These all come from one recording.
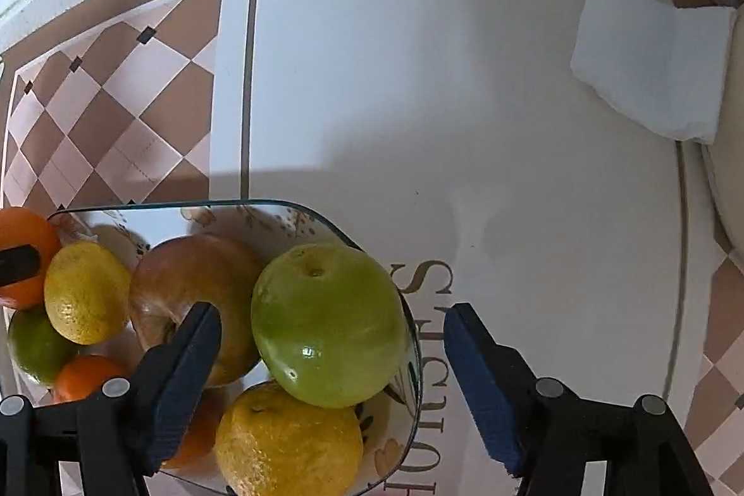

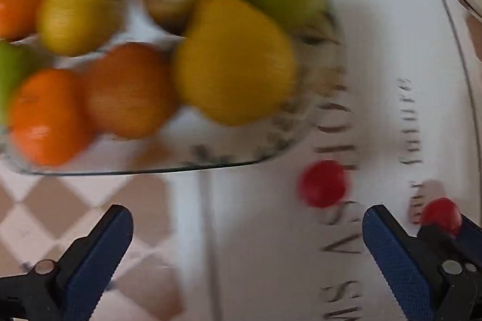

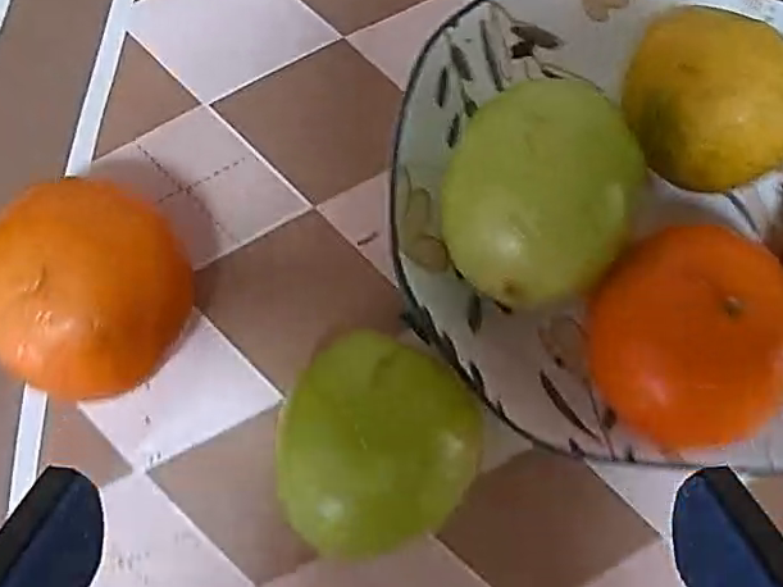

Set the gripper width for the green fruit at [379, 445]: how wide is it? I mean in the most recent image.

5.2 cm

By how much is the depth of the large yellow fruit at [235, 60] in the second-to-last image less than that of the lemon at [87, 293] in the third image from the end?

4.1 cm

